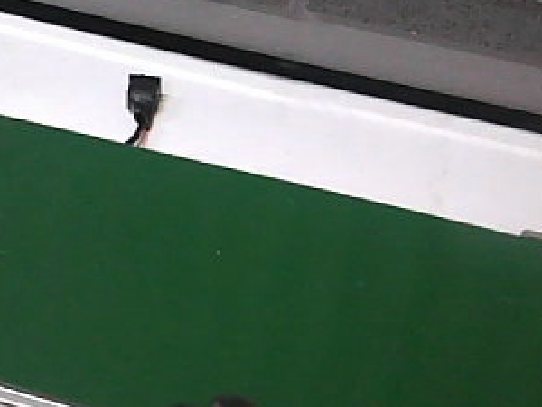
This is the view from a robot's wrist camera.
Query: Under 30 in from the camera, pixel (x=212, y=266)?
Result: yes
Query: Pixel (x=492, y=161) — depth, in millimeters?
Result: That's 557 mm.
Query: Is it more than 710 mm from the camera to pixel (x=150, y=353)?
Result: no
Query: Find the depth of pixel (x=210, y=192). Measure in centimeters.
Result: Estimated at 41.7 cm.
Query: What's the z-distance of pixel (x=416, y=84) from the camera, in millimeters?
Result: Pixel (x=416, y=84) sits about 586 mm away.
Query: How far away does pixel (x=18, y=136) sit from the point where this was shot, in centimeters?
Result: Its depth is about 43.2 cm.
